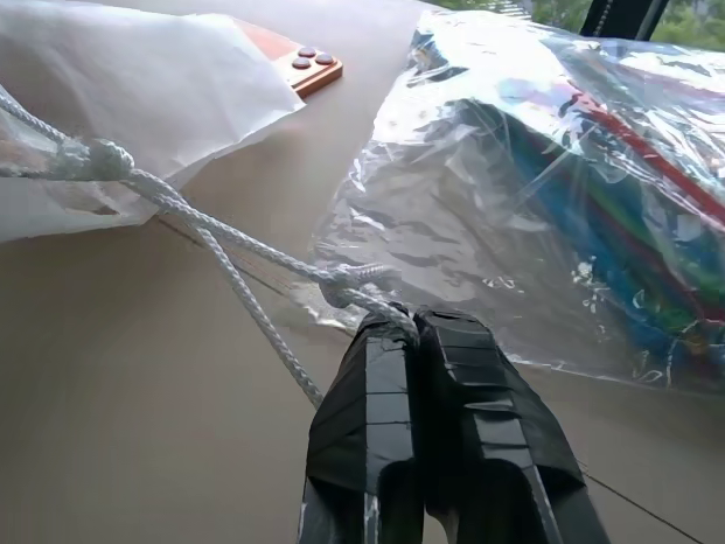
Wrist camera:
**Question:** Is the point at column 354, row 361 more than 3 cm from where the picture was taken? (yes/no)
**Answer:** Yes

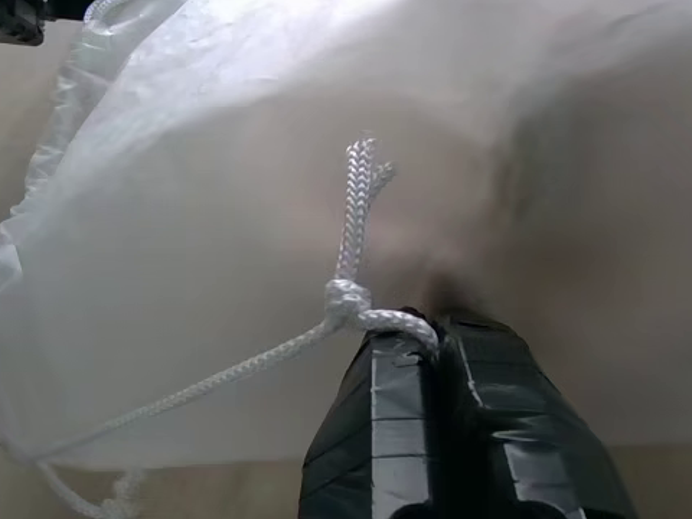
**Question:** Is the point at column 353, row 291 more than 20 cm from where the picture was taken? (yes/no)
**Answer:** No

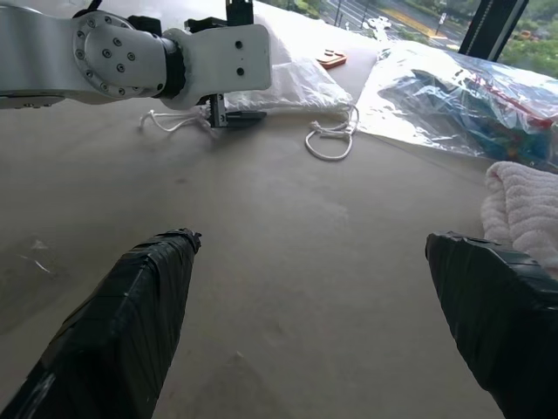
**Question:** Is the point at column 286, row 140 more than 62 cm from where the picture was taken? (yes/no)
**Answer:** No

